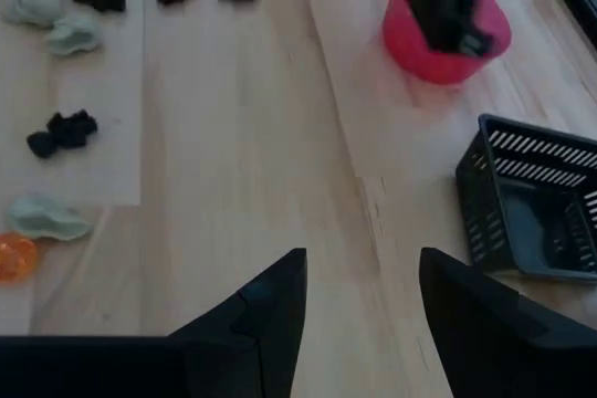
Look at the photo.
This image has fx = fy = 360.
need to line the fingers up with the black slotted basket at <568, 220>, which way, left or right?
Right

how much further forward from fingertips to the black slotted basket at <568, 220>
18 cm

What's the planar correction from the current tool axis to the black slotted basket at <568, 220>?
19 cm to the right; 7 cm down

